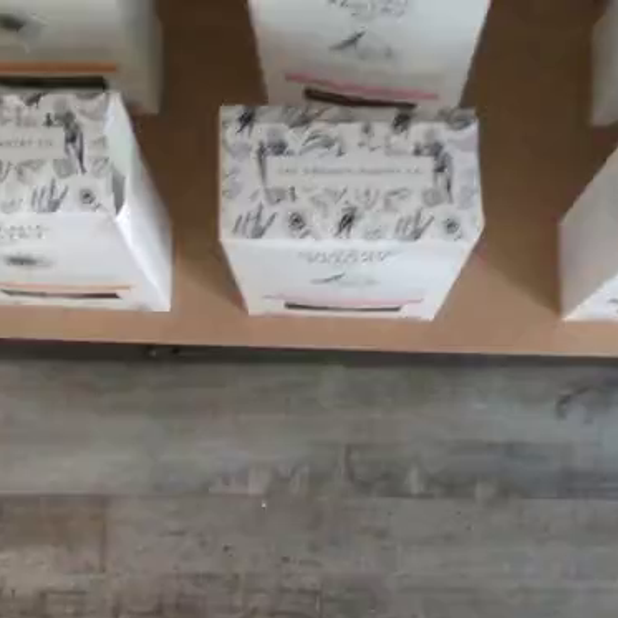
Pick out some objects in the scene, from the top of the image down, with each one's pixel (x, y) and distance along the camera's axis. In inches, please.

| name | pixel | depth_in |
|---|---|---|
| white patterned cardboard box | [400, 53] | 21.5 |
| white patterned cardboard box | [325, 211] | 18.1 |

